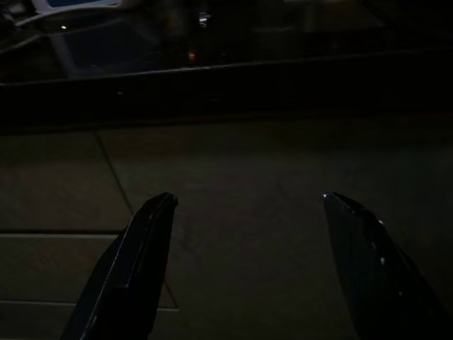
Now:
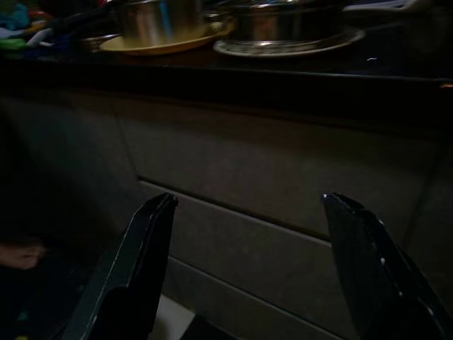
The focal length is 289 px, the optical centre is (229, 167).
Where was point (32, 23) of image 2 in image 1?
out of view
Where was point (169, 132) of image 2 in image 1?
out of view
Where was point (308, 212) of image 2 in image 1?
[47, 202]
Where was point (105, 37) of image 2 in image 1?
out of view
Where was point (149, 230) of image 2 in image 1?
on the gripper
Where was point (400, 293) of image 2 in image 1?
on the gripper
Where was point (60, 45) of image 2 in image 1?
out of view
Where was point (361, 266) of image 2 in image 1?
on the gripper
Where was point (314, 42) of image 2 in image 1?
out of view
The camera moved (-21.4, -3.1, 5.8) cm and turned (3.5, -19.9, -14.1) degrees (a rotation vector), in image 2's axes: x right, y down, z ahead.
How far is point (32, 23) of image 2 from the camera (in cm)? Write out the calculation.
Same point in image 1: out of view, so can't triangulate
Depth by eye ≈ 88.8 cm
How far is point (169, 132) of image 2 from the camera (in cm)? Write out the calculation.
Same point in image 1: out of view, so can't triangulate
Depth by eye ≈ 45.3 cm
